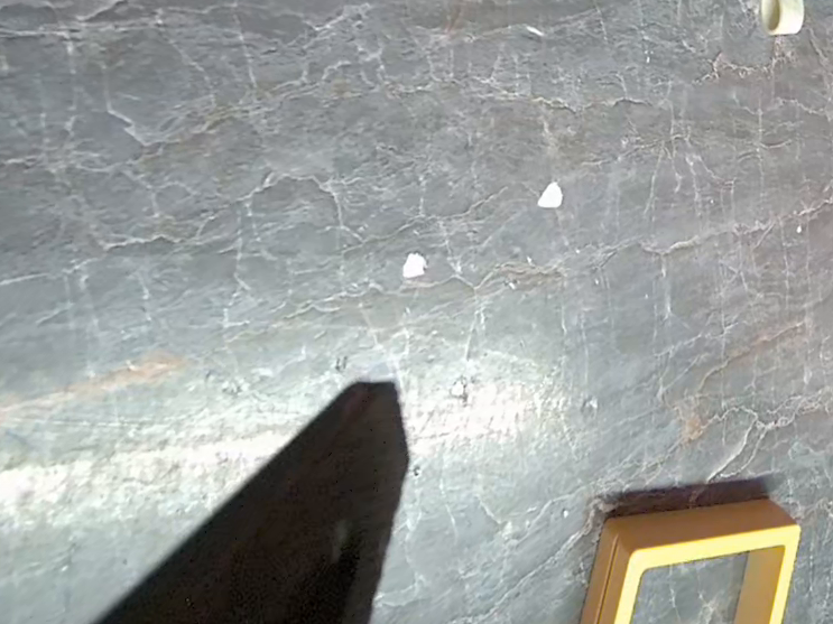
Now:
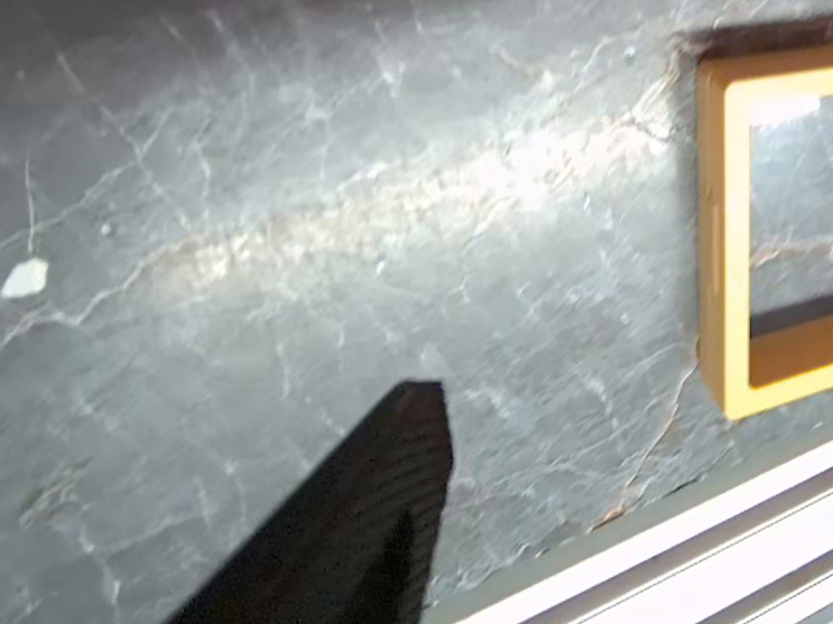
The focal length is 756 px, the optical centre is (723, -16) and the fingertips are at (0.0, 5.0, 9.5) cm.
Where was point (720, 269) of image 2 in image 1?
out of view
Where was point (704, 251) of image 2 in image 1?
out of view
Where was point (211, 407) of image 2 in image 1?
out of view
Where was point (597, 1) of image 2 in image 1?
[556, 470]
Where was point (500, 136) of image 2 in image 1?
[465, 573]
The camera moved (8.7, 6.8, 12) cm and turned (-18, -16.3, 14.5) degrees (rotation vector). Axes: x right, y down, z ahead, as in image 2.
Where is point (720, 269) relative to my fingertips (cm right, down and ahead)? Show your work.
Match in image 1: out of view, so can't triangulate
Estimated depth: about 19.9 cm
Right of the camera: about -0.1 cm
Down from the camera: about 7.0 cm
From the fingertips = (right, down, depth) - fingertips = (-0.1, 7.0, 19.9) - (0.0, 5.0, 9.5) = (-0.1, 2.0, 10.4) cm
Between the fingers? no
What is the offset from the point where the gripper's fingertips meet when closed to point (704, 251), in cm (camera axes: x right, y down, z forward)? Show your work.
Match in image 1: out of view, so can't triangulate
Estimated depth: about 20.7 cm
Right of the camera: about -0.5 cm
Down from the camera: about 6.9 cm
From the fingertips = (right, down, depth) - fingertips = (-0.5, 6.9, 20.7) - (0.0, 5.0, 9.5) = (-0.5, 1.9, 11.2) cm
Between the fingers? no
